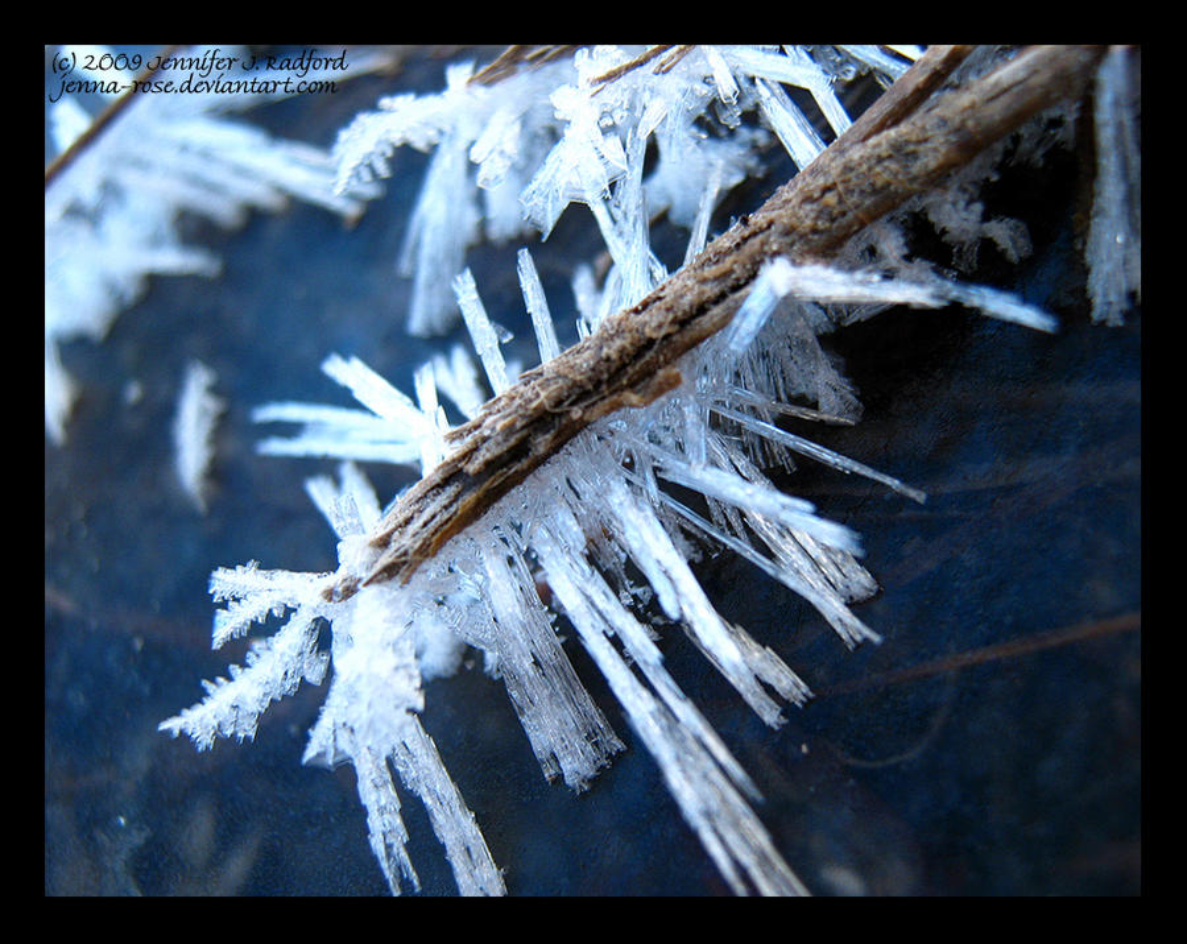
What is the distance between the camera and the translucent ice needle seen at [819, 451]? In mm, please. Leave out the unit.
=> 53
Distance from the dry twig seen at [724, 284] to the translucent ice needle seen at [819, 451]? In mm, please. Leave out the unit.
=> 11
I'd like the distance from the camera to the dry twig seen at [724, 284]. In mm, please. Leave out the unit.
=> 50
How far does the spot at [807, 230] lie from the point of view of this shot? In mm, please. Leave out the unit.
=> 49
How far away from the viewer does the spot at [972, 704] sit? In mm, please. Leave out the unit.
=> 48
Estimate the true distance between the spot at [671, 448] and the spot at [807, 230]. In mm, please. Leave out the unit.
=> 14
The spot at [972, 704] is how far from the spot at [1066, 691]? In mm, please. Leave out the unit.
=> 5
